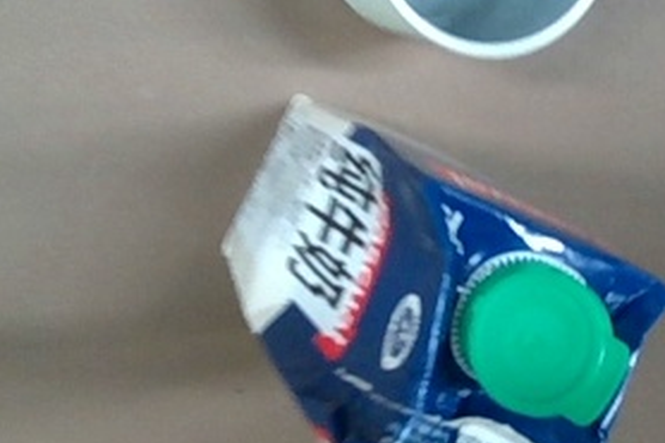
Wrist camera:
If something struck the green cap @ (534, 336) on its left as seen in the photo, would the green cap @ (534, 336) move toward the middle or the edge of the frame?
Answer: The edge
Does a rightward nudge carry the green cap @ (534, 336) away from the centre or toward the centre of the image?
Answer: Away from the centre
